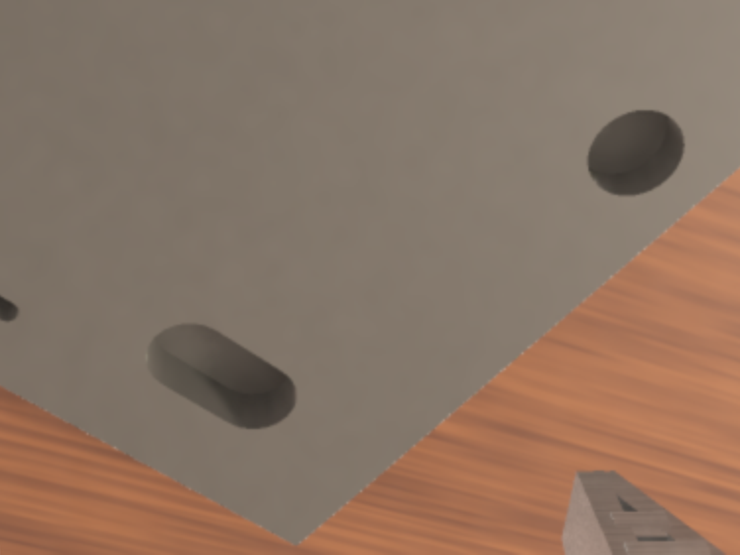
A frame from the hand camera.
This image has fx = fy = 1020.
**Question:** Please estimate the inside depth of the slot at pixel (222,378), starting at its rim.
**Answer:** About 0.4 inches

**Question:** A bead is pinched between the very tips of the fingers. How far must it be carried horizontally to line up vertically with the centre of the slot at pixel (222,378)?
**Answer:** About 1.2 inches

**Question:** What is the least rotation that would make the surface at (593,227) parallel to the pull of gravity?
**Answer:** About 90 deg

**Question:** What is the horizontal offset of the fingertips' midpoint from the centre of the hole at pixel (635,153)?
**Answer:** About 2.6 inches

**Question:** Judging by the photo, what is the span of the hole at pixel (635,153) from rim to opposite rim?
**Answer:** About 0.7 inches

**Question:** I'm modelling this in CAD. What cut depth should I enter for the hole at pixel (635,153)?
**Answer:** About 0.3 inches

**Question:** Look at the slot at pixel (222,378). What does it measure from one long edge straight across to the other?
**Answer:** About 0.6 inches

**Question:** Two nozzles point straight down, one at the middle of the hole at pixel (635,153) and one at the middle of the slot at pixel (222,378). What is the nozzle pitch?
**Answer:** About 3.4 inches

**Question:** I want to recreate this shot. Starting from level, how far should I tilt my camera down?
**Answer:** About 54 deg

